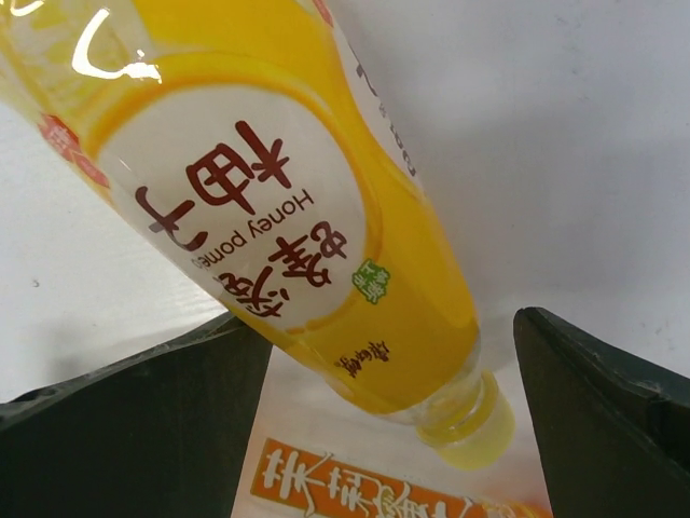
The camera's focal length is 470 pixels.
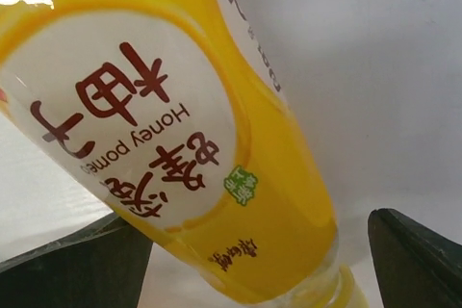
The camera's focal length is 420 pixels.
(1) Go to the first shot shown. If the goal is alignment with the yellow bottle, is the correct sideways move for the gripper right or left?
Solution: left
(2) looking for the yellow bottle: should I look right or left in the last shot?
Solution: left
